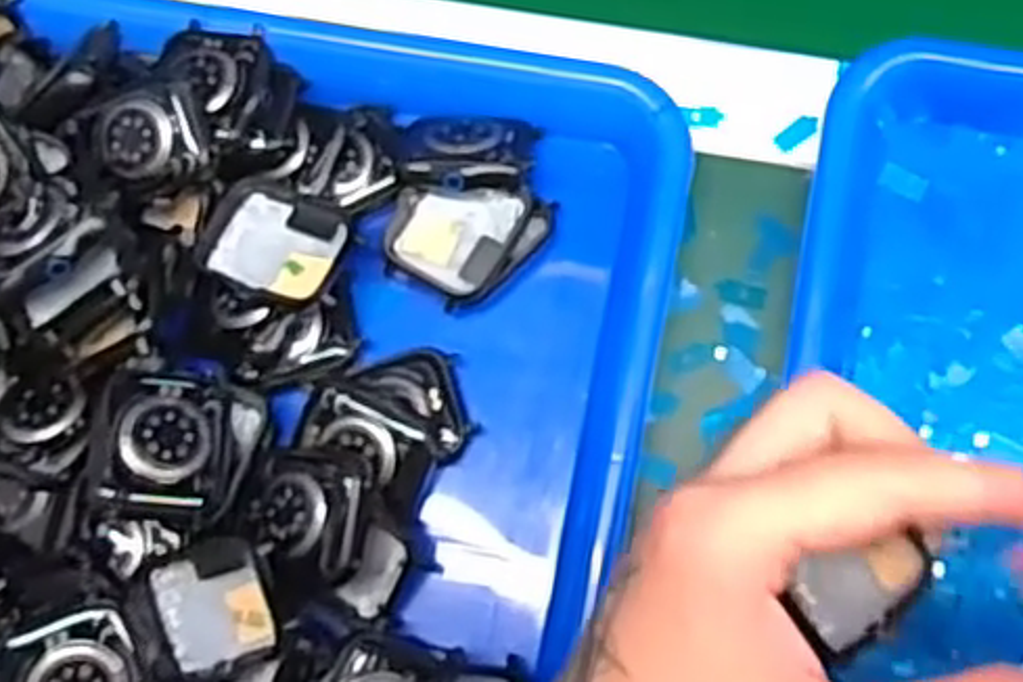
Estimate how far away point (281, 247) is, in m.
0.393
